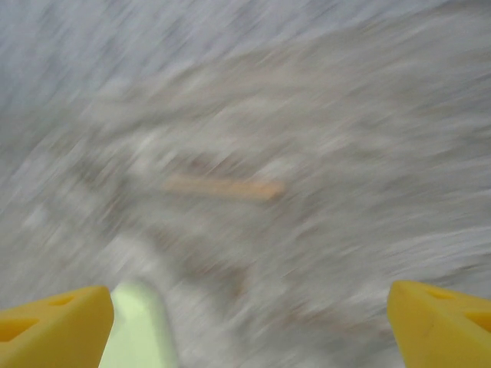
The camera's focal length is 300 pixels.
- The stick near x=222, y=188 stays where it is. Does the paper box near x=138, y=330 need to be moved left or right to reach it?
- Right.
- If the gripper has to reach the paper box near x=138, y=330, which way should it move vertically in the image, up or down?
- Down.
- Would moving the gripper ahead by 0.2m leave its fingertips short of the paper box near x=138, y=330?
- No.
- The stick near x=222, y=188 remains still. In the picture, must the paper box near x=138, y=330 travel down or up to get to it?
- Up.
